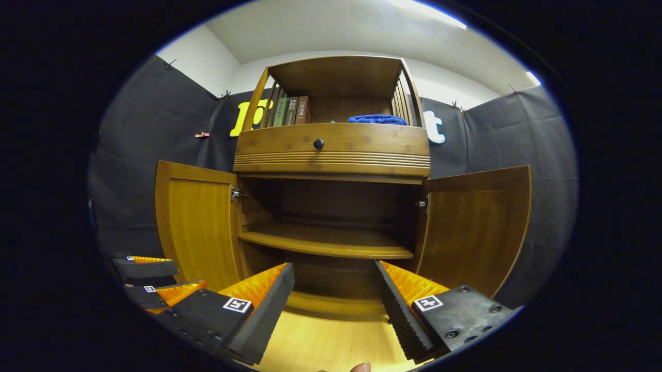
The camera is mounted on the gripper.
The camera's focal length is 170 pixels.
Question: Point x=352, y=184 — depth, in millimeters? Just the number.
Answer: 773

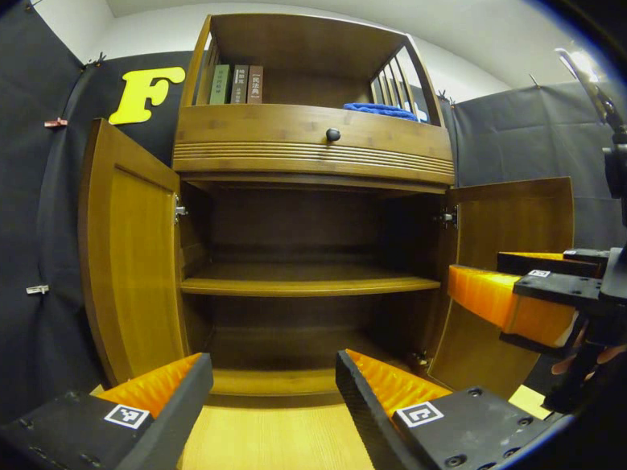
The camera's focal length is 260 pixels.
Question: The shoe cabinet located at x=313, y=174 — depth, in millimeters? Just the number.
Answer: 447

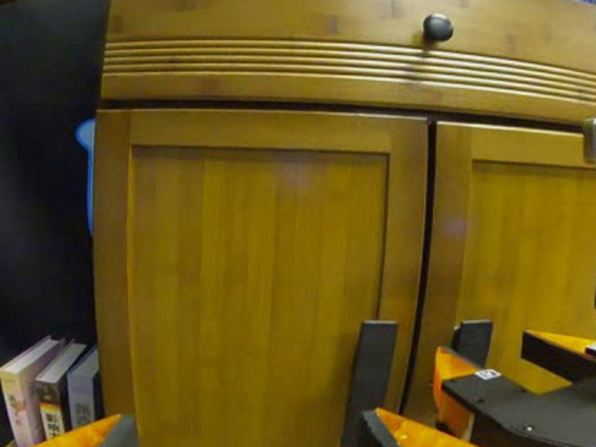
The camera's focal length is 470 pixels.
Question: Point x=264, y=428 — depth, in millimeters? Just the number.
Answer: 413

